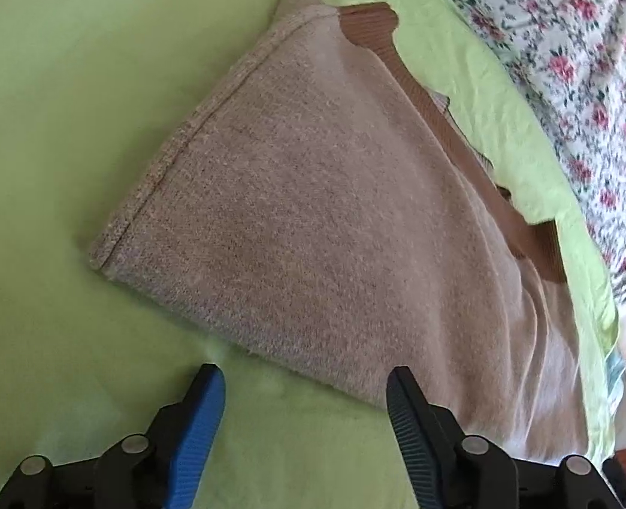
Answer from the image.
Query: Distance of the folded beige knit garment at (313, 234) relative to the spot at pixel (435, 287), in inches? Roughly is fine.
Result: 3 in
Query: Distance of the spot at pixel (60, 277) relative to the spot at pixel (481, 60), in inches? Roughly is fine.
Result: 19 in
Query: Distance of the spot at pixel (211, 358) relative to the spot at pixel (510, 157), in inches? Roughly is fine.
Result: 18 in
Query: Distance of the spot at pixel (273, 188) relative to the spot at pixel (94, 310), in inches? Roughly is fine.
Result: 3 in
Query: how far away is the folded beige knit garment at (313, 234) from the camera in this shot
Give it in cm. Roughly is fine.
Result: 13 cm
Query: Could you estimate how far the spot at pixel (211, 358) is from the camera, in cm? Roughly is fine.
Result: 11 cm
